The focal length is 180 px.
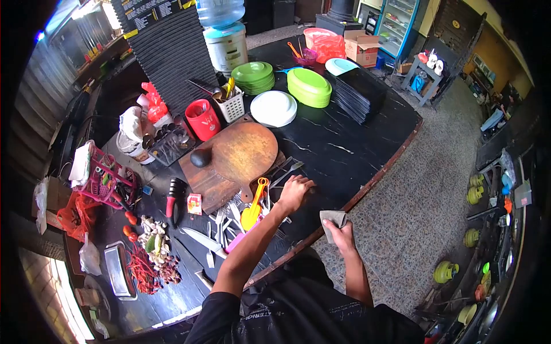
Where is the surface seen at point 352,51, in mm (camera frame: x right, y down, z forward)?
(1092, -1737, 1954)

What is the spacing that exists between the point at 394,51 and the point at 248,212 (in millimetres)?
3386

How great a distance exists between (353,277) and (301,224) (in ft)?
0.889

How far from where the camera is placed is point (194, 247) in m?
0.559

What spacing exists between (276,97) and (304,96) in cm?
14.7

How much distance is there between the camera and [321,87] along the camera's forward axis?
2.435 ft

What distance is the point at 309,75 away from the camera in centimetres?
74.2

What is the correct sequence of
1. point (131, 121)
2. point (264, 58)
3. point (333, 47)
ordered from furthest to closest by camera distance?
point (264, 58) > point (333, 47) > point (131, 121)

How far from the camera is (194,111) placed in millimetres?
689

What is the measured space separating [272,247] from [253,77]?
0.800 meters

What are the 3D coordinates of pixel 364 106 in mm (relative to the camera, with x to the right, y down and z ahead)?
(383, -281, 668)

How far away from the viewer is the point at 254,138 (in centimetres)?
69.0

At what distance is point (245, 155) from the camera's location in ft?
2.176

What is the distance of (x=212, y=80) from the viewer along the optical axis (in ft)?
2.151

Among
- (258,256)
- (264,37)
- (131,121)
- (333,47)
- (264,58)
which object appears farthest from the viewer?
(264,37)

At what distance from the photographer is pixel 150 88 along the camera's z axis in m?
0.646

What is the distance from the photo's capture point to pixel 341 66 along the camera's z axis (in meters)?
0.853

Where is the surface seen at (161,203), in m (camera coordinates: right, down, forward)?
(-0.512, 0.143, 0.648)

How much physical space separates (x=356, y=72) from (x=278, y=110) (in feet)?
1.472

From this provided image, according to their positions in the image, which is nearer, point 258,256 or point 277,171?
point 258,256

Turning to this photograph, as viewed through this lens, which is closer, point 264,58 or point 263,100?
point 263,100

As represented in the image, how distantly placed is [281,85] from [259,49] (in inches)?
20.38
